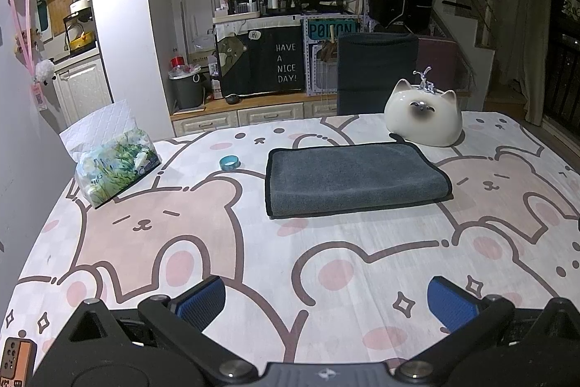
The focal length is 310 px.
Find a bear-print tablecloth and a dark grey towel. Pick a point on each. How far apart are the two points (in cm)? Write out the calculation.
Bear-print tablecloth: at (170, 235), depth ~ 42.2 cm
Dark grey towel: at (352, 179), depth ~ 50.2 cm
Difference across the image ~ 29.1 cm
Depth difference = 50.2 - 42.2 = 8.0 cm
Total distance = sqrt(difference across the image**2 + depth difference**2) = sqrt(29.1**2 + 8.0**2) = 30.2 cm
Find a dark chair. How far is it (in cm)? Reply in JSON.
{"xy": [375, 71], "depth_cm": 123.4}
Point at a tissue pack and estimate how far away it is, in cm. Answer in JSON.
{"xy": [113, 158], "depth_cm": 48.4}
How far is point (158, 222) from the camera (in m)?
0.443
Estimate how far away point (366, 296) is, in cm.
35.0
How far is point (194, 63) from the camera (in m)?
2.023
